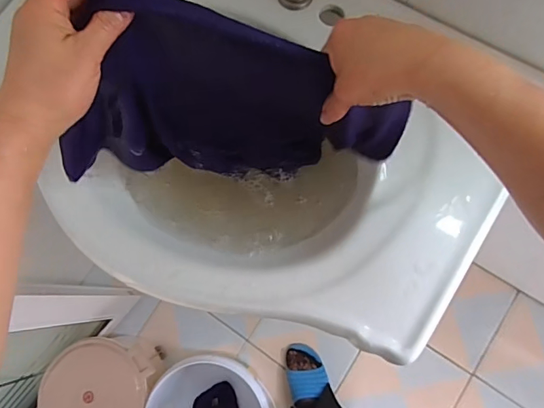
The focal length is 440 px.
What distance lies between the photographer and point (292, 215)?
0.493m

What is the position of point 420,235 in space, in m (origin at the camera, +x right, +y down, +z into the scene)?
(0.143, 0.029, 0.448)

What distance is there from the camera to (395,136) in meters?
0.446

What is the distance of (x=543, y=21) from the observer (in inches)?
16.73

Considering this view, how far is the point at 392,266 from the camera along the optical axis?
17.47 inches

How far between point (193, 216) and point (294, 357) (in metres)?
0.753

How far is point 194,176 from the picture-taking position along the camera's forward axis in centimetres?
51.3

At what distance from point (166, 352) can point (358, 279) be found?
87.0 centimetres

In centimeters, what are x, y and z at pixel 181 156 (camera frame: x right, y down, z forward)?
(-10.4, -5.4, 49.4)

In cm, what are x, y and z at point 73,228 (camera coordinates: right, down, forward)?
(-21.1, 2.6, 45.5)

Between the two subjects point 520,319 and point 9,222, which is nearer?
point 9,222

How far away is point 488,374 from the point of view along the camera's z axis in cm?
114.1

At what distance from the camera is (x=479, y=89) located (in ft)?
0.896

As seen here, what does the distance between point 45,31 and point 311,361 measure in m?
1.043

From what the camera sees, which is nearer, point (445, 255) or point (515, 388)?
point (445, 255)

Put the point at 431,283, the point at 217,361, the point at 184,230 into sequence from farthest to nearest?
the point at 217,361
the point at 184,230
the point at 431,283

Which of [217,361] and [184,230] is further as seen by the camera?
[217,361]

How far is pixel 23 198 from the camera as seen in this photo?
0.256 meters

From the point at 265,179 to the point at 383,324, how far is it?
0.195 meters

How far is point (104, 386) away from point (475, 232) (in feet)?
2.639

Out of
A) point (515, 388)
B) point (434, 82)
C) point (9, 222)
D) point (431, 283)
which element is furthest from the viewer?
point (515, 388)

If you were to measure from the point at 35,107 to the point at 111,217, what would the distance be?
244mm

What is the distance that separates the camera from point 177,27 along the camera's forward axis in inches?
12.03
